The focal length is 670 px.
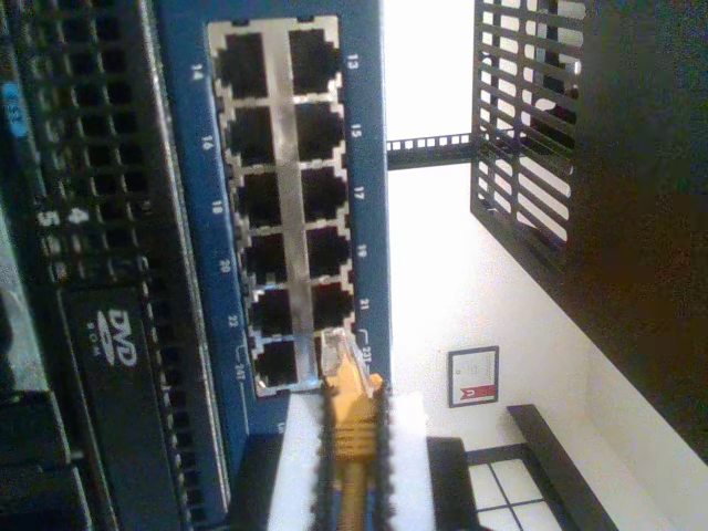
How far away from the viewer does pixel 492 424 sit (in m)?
5.060

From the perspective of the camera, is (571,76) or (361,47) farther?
(571,76)

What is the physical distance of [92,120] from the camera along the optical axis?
12.5 cm

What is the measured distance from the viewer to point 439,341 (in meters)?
4.743

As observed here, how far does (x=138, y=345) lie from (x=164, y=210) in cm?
3.1

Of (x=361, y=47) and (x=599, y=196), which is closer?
(x=361, y=47)

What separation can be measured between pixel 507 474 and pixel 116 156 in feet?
15.837

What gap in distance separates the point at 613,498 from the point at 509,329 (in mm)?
1267

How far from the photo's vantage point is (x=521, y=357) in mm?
4964

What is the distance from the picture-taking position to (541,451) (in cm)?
470.3

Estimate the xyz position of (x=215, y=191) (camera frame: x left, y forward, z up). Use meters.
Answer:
(0.032, 0.145, 0.015)

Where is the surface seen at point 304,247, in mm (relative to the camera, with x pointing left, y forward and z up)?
(13, 154, 4)

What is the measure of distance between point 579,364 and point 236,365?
17.184 ft

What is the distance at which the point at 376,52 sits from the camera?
0.460ft

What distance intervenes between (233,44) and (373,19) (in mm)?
29

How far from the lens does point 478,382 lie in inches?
197.66

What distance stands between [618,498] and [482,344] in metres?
1.301

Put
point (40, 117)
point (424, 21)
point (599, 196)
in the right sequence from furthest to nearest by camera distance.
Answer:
point (424, 21), point (599, 196), point (40, 117)

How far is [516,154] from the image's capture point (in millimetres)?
502

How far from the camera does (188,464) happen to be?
160 mm

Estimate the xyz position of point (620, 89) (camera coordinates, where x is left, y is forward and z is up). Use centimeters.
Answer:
(-13.0, 34.4, 8.8)

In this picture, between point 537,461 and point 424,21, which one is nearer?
point 424,21

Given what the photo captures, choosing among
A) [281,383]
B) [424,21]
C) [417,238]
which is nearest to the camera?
[281,383]
